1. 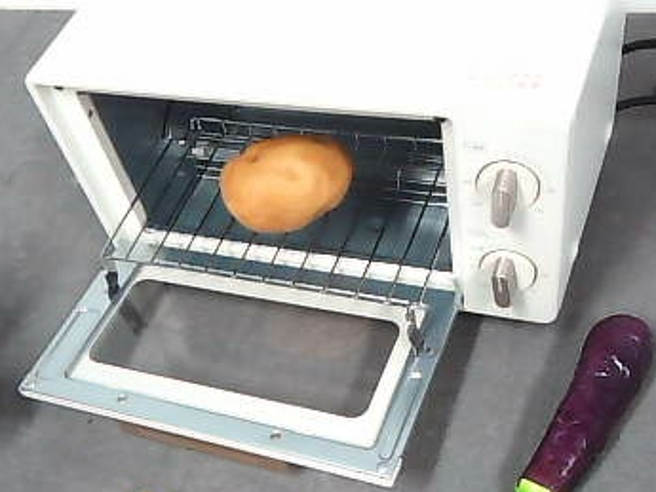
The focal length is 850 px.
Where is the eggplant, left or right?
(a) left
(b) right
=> b
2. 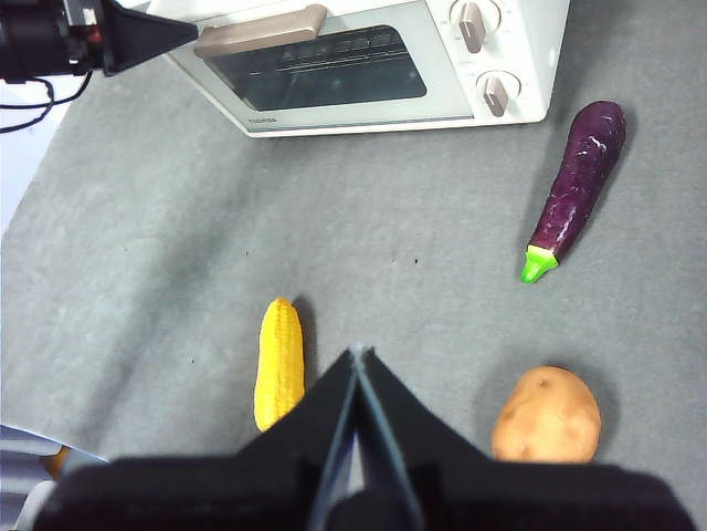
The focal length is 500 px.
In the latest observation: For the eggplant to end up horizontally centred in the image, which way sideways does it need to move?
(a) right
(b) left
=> b
